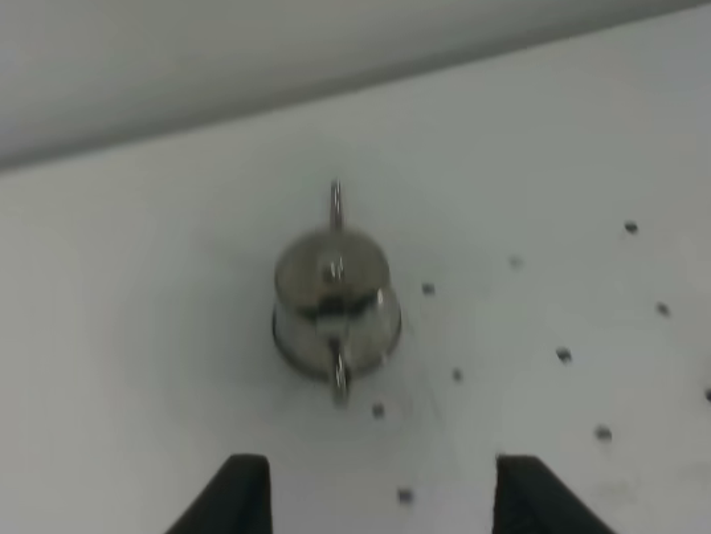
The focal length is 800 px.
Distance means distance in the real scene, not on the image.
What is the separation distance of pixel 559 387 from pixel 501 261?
11.0 centimetres

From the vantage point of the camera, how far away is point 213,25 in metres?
0.647

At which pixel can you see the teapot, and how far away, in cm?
(334,302), 49.3 cm

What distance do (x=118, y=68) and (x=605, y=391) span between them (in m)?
0.448

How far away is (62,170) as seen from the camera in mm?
691

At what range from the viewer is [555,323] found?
1.919 ft

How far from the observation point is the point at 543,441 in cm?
53.7

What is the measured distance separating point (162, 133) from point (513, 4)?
1.109 feet

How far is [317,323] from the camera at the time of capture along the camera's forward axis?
0.493m

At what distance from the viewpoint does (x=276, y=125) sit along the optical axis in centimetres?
70.7

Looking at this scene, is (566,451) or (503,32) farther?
(503,32)

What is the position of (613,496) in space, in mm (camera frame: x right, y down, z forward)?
(165, 146, 516)

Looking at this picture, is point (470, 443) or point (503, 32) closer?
point (470, 443)

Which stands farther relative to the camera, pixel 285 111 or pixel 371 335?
pixel 285 111

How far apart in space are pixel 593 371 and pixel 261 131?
34.2 cm

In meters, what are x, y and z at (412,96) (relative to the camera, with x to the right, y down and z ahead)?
(0.050, -0.151, 0.717)

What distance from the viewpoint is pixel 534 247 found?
623mm

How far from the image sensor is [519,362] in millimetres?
570
